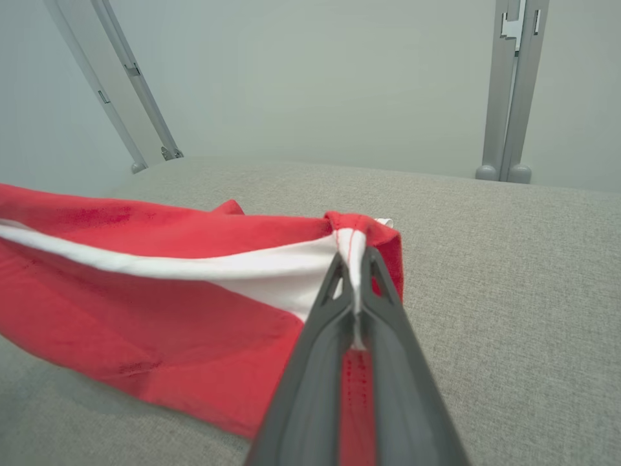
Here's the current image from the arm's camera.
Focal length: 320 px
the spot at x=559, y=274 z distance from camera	19.8 cm
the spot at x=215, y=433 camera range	17.8 cm
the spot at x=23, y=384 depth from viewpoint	24.9 cm
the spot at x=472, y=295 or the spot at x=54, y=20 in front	the spot at x=472, y=295
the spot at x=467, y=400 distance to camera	15.5 cm
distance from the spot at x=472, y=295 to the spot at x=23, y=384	33.2 cm
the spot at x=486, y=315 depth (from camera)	18.7 cm
